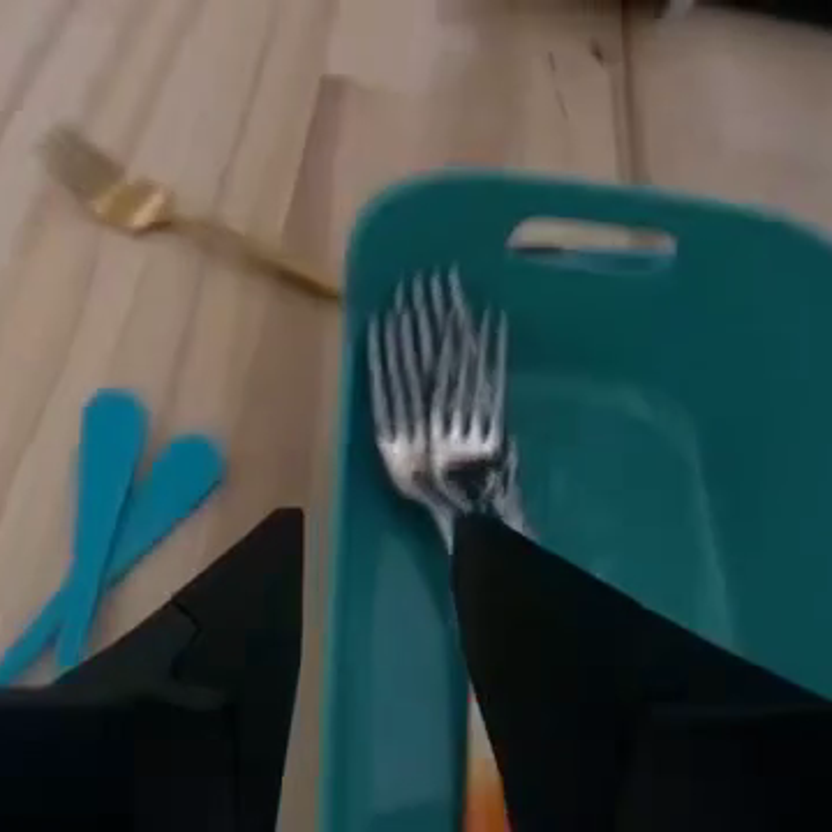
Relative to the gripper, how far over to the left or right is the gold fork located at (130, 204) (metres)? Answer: Left 0.08 metres.
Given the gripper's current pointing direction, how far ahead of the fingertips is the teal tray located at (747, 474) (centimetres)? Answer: Around 12 centimetres.
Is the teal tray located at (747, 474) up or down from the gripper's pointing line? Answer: Down.
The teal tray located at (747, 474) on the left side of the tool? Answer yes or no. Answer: No.
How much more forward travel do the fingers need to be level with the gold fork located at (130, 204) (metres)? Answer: Around 0.19 metres.
